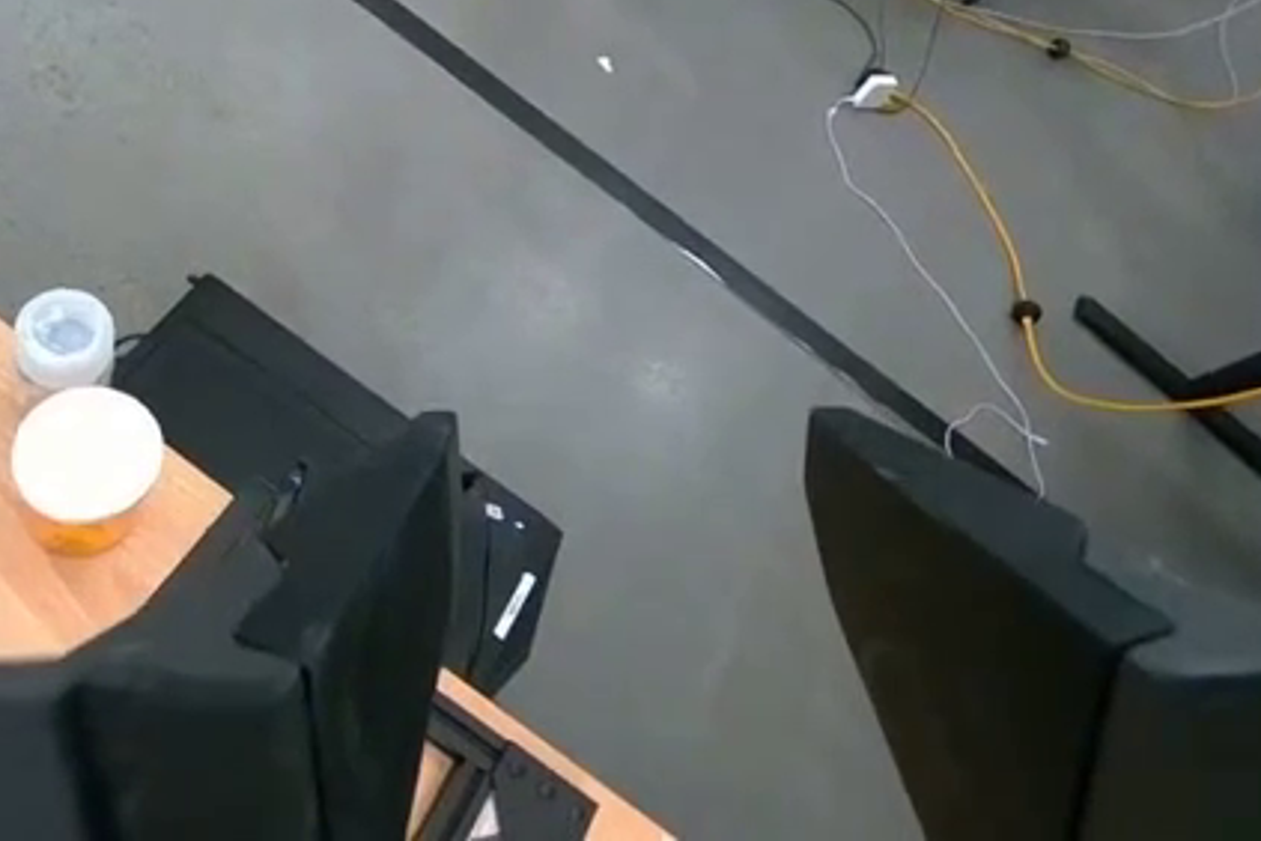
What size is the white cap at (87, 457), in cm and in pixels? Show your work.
True span ≈ 4.4 cm
Edges: (87, 389), (87, 523)
Span in the image = 523 - 389 = 134 px
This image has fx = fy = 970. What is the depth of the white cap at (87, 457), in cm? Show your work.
Distance = focal length · true span / span in the image = 970 · 4.4 / 134 = 31.9 cm
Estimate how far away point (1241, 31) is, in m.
3.69
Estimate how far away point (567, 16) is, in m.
2.23
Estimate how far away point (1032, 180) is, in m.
2.70
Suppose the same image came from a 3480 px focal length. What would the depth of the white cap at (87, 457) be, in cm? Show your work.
Distance = focal length · true span / span in the image = 3480 · 4.4 / 134 = 114.3 cm
